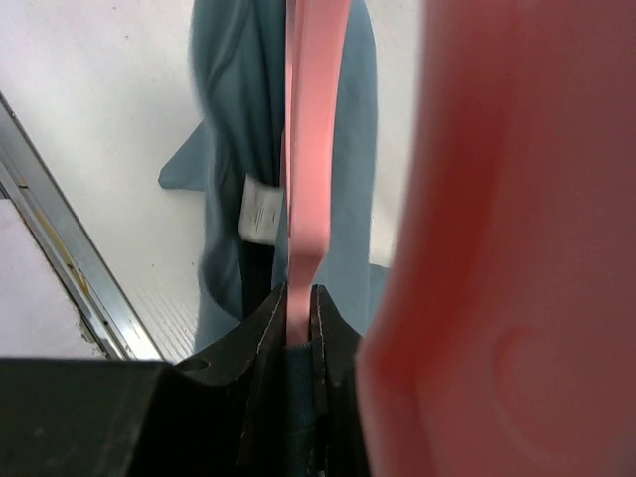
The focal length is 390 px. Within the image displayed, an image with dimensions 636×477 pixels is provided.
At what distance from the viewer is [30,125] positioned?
381mm

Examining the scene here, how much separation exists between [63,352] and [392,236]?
34.3cm

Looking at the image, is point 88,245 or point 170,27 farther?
point 170,27

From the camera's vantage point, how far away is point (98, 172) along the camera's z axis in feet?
1.268

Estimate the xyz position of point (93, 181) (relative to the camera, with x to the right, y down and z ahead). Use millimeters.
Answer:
(-224, -63, 385)

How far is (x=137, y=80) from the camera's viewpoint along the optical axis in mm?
402

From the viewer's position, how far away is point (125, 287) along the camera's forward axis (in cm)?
37.6

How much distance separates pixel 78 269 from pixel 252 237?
30.2cm

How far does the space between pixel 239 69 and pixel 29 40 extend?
37.0 cm

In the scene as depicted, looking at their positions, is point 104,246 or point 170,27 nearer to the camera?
point 104,246

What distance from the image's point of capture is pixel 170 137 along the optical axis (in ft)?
1.314

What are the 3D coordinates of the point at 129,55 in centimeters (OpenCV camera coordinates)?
(-19.8, -19.8, 40.3)

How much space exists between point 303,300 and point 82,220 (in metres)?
0.353

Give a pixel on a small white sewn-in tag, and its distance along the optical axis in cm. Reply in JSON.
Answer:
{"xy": [260, 209], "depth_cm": 16.3}

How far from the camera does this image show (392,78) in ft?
1.457

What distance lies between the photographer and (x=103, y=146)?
1.279 ft

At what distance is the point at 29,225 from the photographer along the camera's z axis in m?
0.374

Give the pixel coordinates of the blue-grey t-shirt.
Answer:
(224, 110)

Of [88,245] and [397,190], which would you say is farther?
[397,190]
